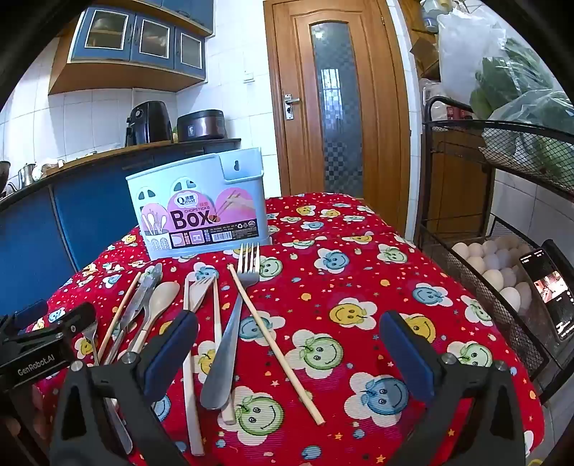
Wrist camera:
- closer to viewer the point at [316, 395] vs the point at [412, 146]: The point at [316, 395].
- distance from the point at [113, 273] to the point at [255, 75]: 1.490 metres.
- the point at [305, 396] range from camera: 0.105 metres.
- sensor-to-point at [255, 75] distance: 1.132 metres.
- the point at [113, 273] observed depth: 0.258 metres.
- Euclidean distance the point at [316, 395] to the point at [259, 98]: 1.564 metres.
